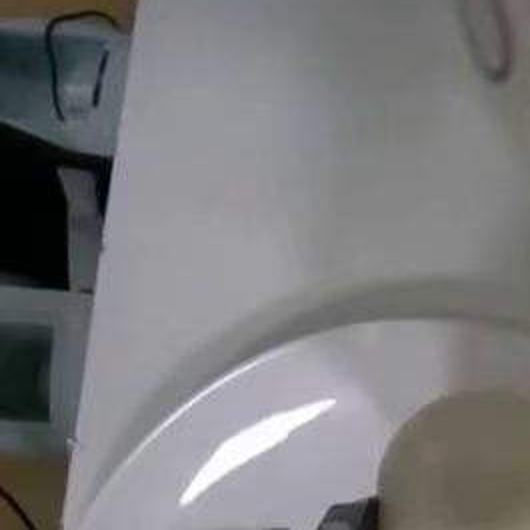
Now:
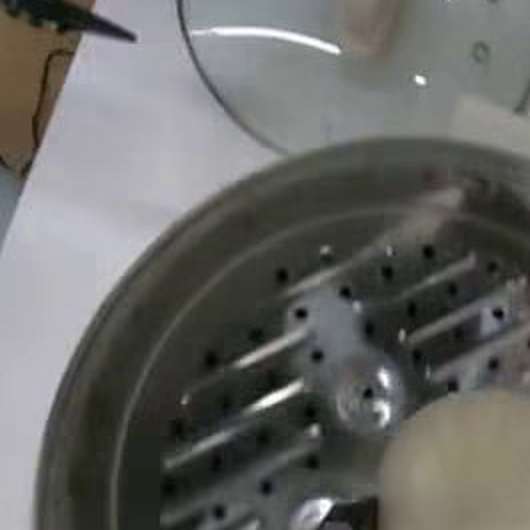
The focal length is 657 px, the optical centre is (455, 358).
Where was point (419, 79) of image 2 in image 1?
out of view
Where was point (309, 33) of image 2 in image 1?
out of view
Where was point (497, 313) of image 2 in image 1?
out of view
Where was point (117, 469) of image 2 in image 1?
out of view
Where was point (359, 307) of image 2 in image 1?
out of view
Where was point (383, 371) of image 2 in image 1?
out of view
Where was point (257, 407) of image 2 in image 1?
out of view
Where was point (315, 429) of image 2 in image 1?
out of view
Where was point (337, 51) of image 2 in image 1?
out of view
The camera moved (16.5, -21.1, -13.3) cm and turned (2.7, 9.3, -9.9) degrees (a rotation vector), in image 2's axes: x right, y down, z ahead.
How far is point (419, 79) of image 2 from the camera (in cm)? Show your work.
Match in image 1: out of view, so can't triangulate
Estimated depth ~ 51.1 cm
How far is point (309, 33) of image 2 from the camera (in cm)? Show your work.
Match in image 1: out of view, so can't triangulate
Estimated depth ~ 50.0 cm
